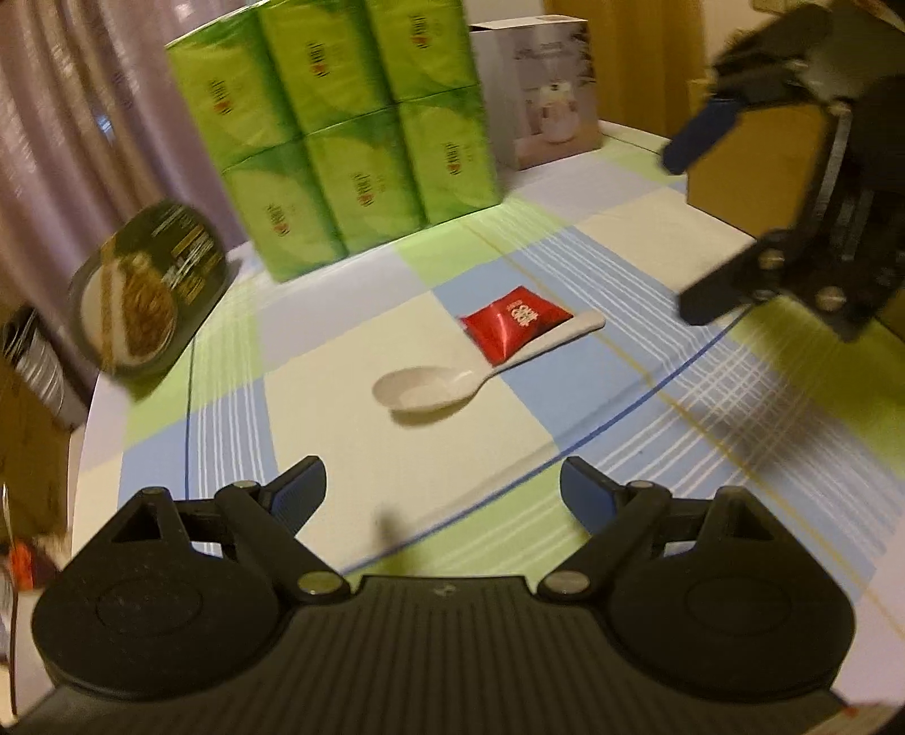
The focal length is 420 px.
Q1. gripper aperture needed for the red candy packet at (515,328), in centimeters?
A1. 3.4 cm.

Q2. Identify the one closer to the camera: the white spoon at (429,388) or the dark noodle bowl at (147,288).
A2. The white spoon.

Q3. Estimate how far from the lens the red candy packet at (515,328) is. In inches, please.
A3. 9.9 in.

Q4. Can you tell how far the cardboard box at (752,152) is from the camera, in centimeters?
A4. 24.7 cm.

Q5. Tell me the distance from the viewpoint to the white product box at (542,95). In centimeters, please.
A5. 41.0 cm.

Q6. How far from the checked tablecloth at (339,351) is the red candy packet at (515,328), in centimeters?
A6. 12.8 cm.

